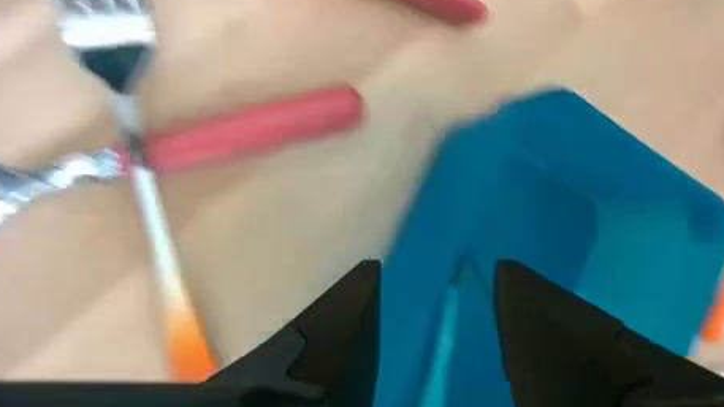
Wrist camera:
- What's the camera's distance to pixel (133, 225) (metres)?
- Somewhere near 0.200 m.
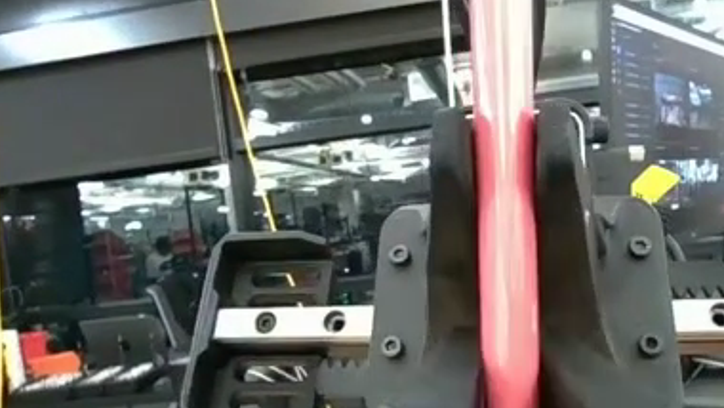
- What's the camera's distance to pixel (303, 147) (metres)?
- Somewhere near 3.751 m.
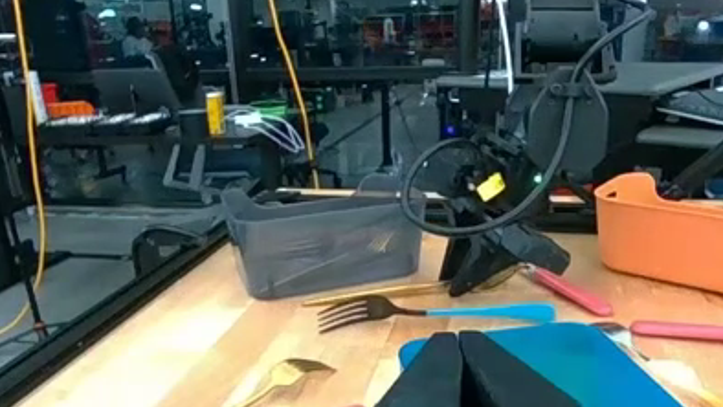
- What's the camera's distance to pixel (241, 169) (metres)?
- Somewhere near 3.179 m.
